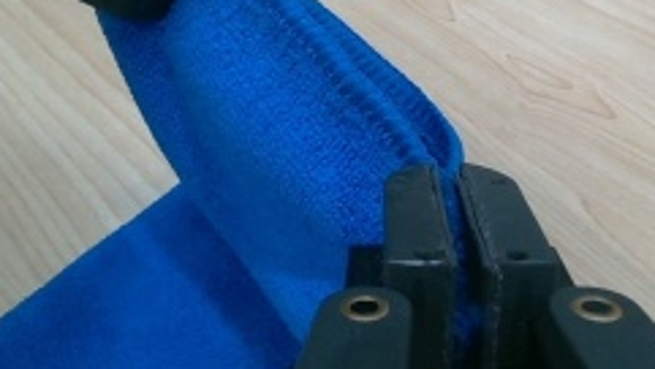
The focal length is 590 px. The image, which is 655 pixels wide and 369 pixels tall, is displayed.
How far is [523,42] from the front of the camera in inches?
11.61

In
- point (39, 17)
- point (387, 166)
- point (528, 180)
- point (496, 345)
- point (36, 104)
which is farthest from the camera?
point (39, 17)

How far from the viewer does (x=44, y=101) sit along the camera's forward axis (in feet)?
0.98

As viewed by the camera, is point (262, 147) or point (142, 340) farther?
point (142, 340)

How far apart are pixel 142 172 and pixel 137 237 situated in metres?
0.04

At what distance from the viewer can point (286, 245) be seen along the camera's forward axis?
117mm

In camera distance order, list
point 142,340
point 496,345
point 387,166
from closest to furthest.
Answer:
1. point 496,345
2. point 387,166
3. point 142,340

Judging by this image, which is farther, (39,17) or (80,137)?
(39,17)

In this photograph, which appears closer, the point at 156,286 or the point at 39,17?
the point at 156,286

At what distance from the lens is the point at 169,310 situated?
225 millimetres

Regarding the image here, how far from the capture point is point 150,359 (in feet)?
0.71

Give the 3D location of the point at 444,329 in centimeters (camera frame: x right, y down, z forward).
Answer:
(1.5, 1.9, 7.5)

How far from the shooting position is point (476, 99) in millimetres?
275

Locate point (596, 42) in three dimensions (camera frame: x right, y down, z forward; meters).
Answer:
(0.139, -0.074, 0.290)

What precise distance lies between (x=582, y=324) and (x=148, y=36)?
120 mm

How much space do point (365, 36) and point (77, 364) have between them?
198 millimetres

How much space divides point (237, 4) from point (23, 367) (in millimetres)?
158

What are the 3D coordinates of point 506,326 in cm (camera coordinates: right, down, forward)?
(2.3, 1.8, 7.4)

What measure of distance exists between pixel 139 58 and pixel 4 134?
0.17 meters

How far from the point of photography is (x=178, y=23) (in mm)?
137

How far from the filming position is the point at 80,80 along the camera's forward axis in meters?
0.31

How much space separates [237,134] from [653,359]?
0.273ft

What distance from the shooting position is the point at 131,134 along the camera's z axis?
282mm
